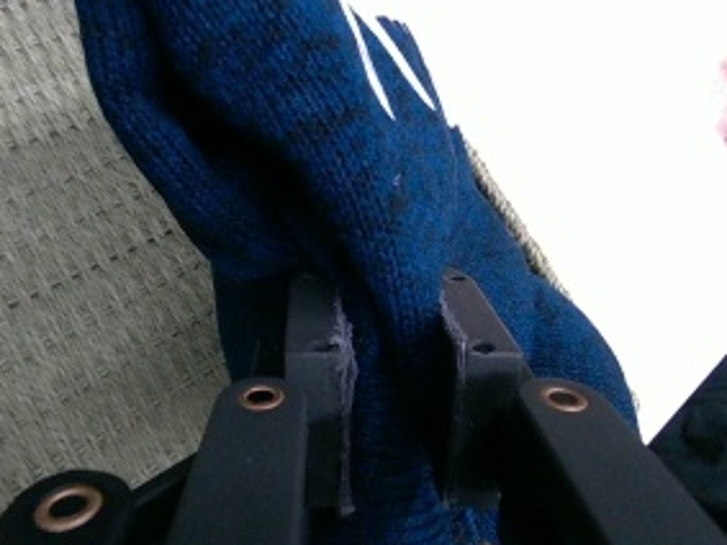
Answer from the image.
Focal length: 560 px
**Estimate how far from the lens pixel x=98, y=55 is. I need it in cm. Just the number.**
8.2

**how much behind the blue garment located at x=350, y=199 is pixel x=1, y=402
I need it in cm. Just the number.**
16.1

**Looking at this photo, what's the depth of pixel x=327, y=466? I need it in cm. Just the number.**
8.1

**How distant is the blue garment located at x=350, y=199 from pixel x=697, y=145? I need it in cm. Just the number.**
52.3

